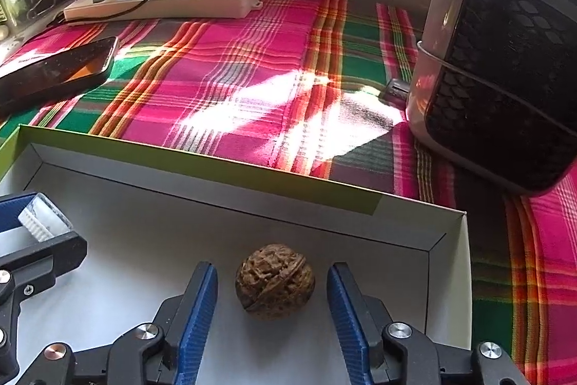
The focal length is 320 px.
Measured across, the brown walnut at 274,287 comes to 2.9 cm.
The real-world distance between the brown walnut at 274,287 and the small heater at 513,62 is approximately 14.7 cm.
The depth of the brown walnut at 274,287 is 11.0 cm.
